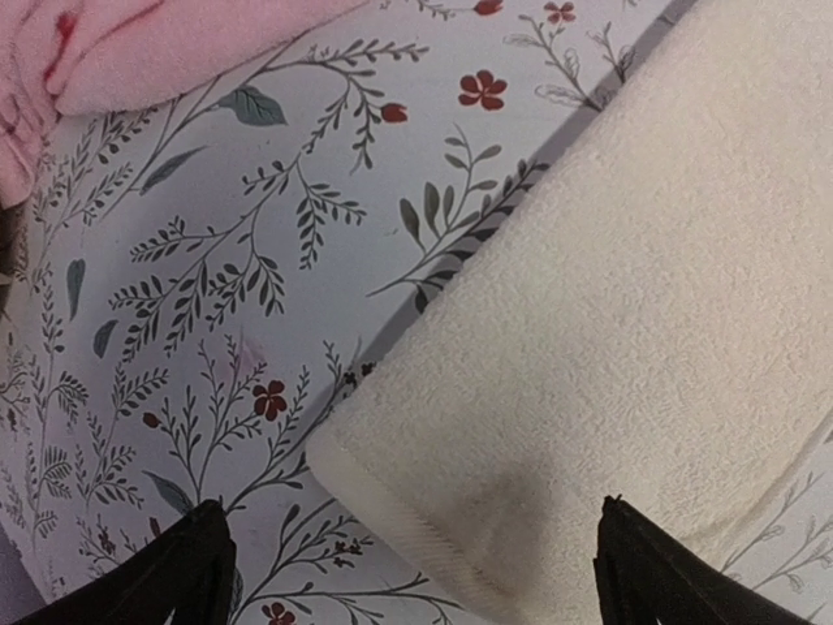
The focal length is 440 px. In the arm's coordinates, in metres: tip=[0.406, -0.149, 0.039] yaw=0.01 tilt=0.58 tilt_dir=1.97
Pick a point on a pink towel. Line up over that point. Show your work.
Pink towel: at (76, 57)
Spot straight below the gripper: (443, 484)
Gap right in the picture ≈ -0.173 m
Gap up in the picture ≈ 0.181 m
Picture right, in the arm's axes = (cos(yaw), sin(yaw)) = (cos(0.01), sin(0.01)) = (1.000, 0.010)
Picture up, in the arm's axes = (-sin(yaw), cos(yaw)) = (-0.010, 1.000)
Move = gap right · picture right + gap up · picture up = -0.173 · (1.000, 0.010) + 0.181 · (-0.010, 1.000) = (-0.175, 0.179) m
Target = tip + move = (0.406, -0.149) + (-0.175, 0.179) = (0.231, 0.030) m
Length of the move = √((-0.175)² + 0.179²) = 0.250 m
Lined up to begin with (within 0.02 m)? 0.250 ≥ 0.02, so no
